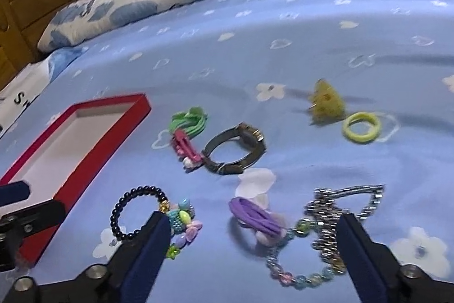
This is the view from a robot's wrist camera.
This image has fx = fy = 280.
An arm moving in from the image's left side grabs the first object it reaches horizontally. Which is it, the metal-strapped wristwatch or the yellow clip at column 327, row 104?
Answer:
The metal-strapped wristwatch
Pushing it toward the image centre, which direction does the yellow clip go: left or right?
Answer:
Left
